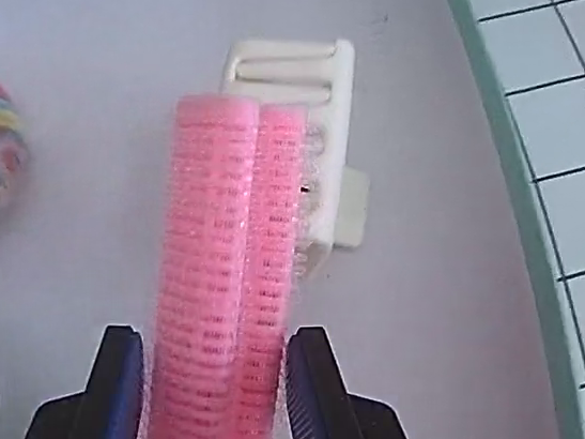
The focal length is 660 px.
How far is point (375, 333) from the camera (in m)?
0.163
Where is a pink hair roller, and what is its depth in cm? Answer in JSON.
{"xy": [203, 260], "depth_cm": 11.3}
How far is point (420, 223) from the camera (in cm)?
17.1
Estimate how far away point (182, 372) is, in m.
0.113
